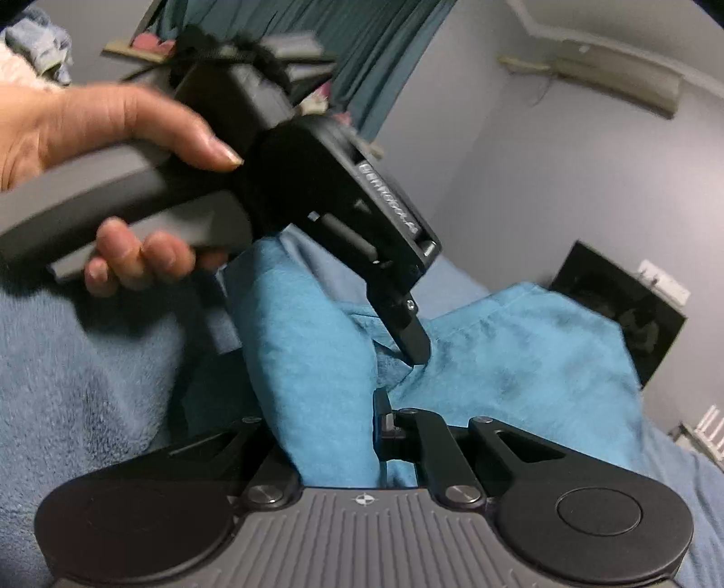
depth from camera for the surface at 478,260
Approximately 7.2 feet

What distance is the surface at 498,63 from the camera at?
Approximately 6.6 feet

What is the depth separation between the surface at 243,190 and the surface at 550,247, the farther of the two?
Approximately 5.6 feet

